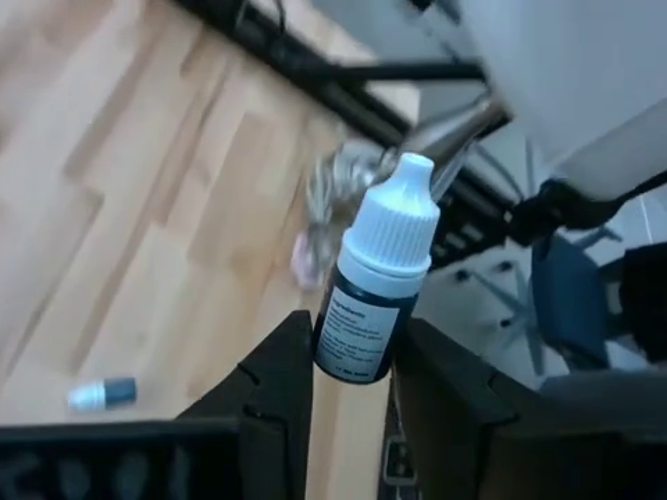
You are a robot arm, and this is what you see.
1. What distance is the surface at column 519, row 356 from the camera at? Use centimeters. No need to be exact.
211 cm.
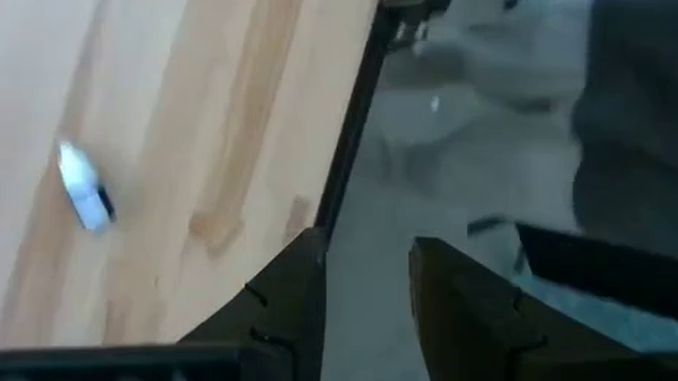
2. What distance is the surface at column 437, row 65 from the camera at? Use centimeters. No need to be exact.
91 cm.
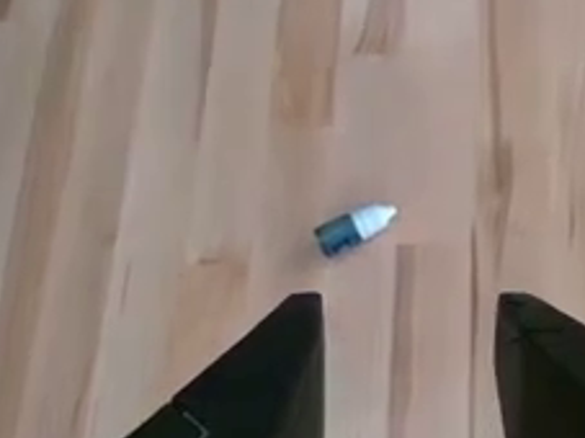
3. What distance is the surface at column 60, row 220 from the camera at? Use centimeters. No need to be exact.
55 cm.
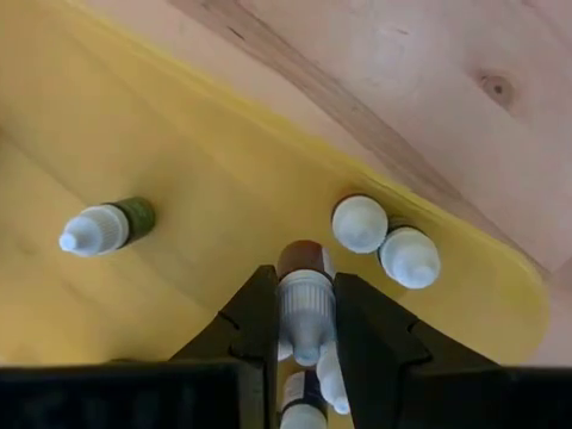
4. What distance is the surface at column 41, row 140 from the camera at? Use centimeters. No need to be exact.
17 cm.
